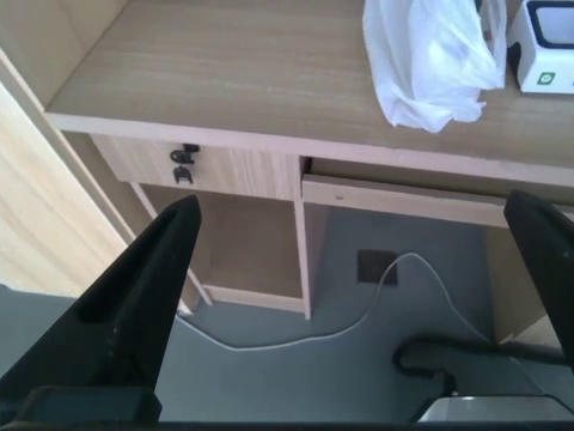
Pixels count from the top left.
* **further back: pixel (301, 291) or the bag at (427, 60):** Pixel (301, 291)
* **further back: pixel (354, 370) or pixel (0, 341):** Pixel (0, 341)
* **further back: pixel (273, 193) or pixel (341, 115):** Pixel (273, 193)
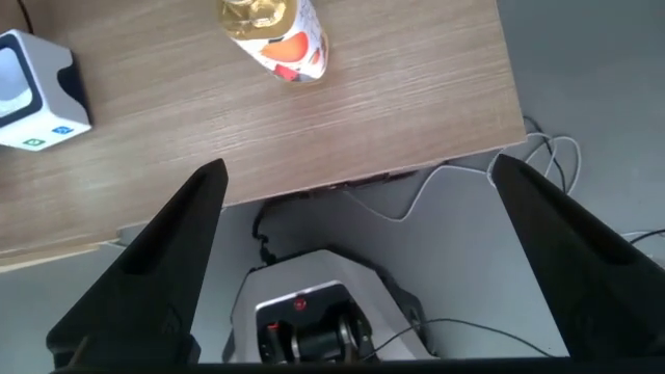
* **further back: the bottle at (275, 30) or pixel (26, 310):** Pixel (26, 310)
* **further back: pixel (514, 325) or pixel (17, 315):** Pixel (17, 315)
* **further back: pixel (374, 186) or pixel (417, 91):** Pixel (374, 186)
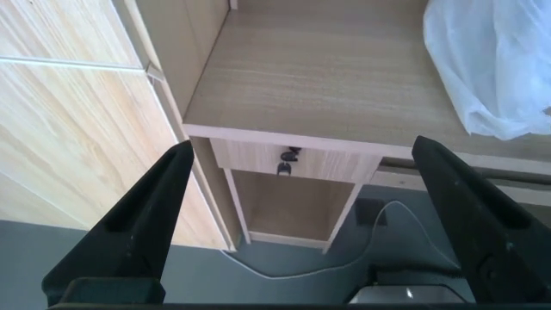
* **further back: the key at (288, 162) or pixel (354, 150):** The key at (288, 162)
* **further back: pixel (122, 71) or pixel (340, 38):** Pixel (340, 38)
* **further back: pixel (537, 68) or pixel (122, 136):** Pixel (122, 136)
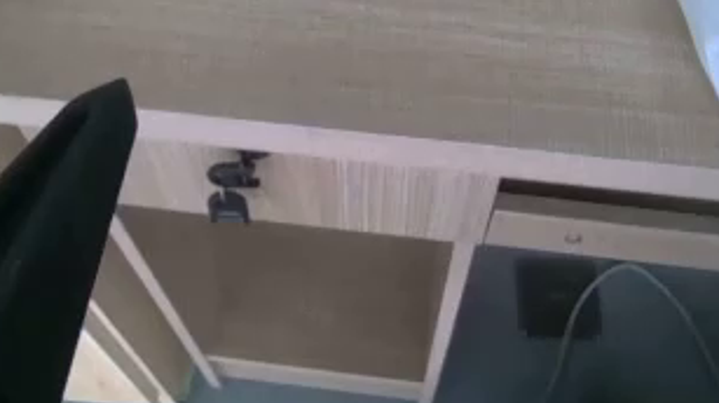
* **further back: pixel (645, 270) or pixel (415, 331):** Pixel (645, 270)
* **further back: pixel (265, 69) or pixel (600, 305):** Pixel (600, 305)
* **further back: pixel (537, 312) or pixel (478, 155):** Pixel (537, 312)
